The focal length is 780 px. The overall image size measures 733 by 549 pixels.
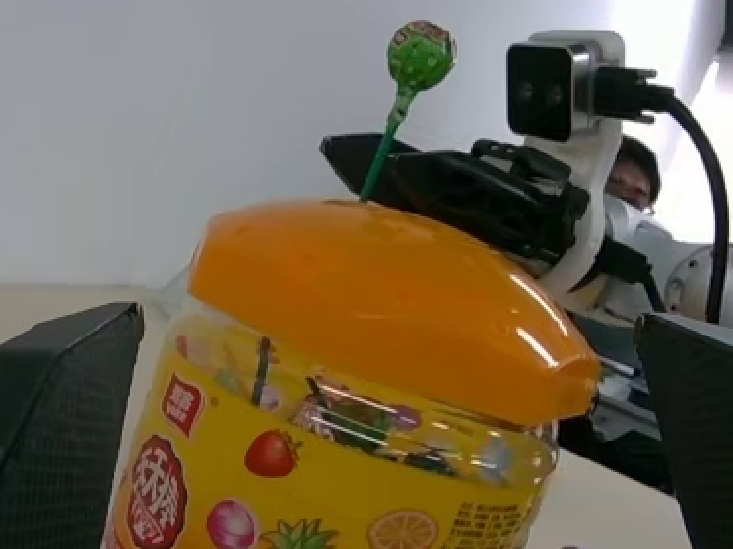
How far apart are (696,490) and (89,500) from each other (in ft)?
0.214

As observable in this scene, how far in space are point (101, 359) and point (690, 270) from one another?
0.352 meters

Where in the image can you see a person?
(629,176)

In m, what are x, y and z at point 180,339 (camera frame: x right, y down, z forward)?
(-0.049, 0.017, 0.204)

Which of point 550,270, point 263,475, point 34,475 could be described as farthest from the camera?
point 550,270

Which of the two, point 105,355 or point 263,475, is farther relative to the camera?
point 263,475

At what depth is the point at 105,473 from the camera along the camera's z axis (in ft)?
0.287

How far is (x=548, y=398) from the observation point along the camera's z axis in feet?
0.646

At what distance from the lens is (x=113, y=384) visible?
9.0 centimetres

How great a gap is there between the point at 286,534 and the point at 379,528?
0.071 ft

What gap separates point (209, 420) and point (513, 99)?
0.207 meters

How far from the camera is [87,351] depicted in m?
0.081

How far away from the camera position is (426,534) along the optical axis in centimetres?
18.8

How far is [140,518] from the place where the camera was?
202 mm

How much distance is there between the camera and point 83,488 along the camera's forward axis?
7.9 cm

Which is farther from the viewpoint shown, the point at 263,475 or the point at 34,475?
the point at 263,475

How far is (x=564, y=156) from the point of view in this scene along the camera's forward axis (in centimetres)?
33.2

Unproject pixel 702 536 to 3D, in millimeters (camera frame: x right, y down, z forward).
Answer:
(36, 28, 84)
